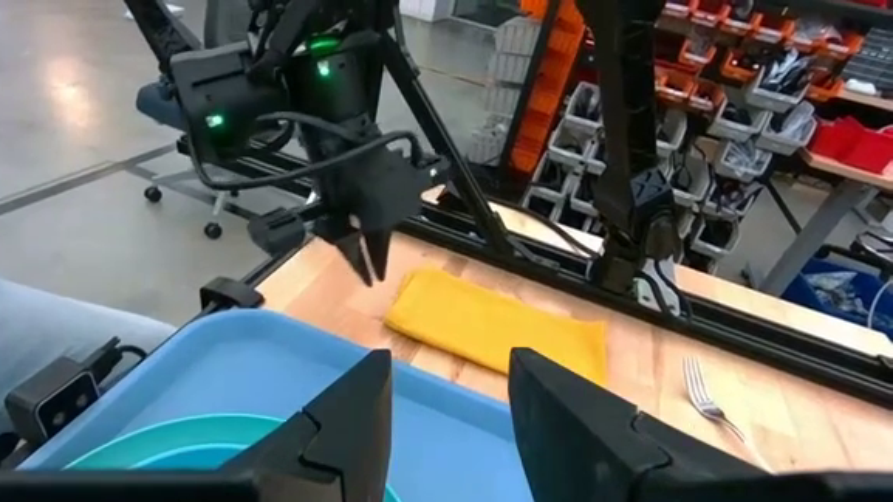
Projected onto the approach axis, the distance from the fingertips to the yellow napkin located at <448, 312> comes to 39 cm.
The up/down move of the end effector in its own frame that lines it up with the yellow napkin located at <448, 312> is 16 cm down.
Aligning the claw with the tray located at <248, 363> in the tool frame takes 14 cm left and 16 cm down.
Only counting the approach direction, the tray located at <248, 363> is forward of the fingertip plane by 29 cm.
